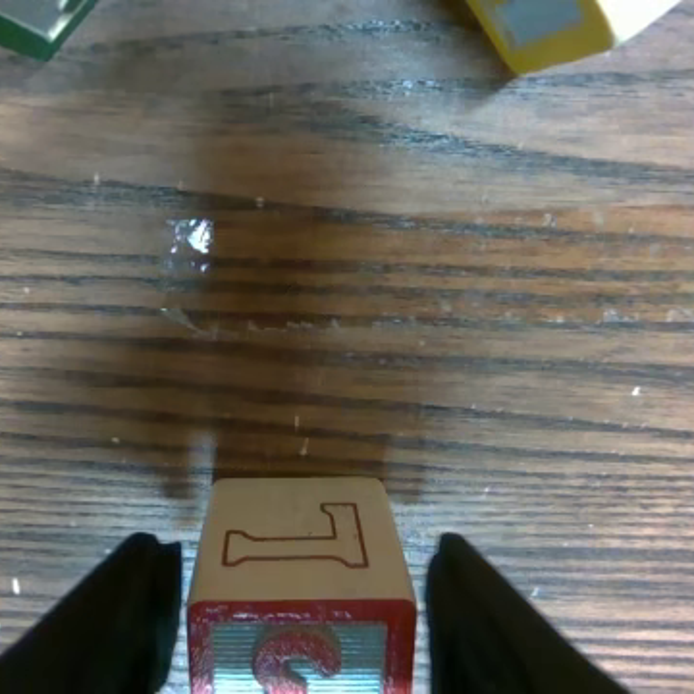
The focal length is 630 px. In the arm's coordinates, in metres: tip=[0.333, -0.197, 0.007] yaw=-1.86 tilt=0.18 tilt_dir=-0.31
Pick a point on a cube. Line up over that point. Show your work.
Cube: pixel (303, 604)
Going straight down, the gripper lands at: (275, 569)
Error right in the image ≈ 0.003 m
Error up in the image ≈ 0.007 m (measured parallel to the ground, though from here the point appears below the landing spot)
Image right, in the arm's axes = (cos(yaw), sin(yaw)) = (cos(-1.86), sin(-1.86)) = (-0.285, -0.958)
Image up, in the arm's axes = (-sin(yaw), cos(yaw)) = (0.958, -0.285)
Move = error right × image right + error up × image up = 0.003 × (-0.285, -0.958) + 0.007 × (0.958, -0.285) = (0.006, -0.005) m
New position = tip + move = (0.333, -0.197) + (0.006, -0.005) = (0.339, -0.202) m
Distance to move = √(0.006² + (-0.005)²) = 0.008 m
Already lined up (within 0.02 m)? 0.008 < 0.02, so yes
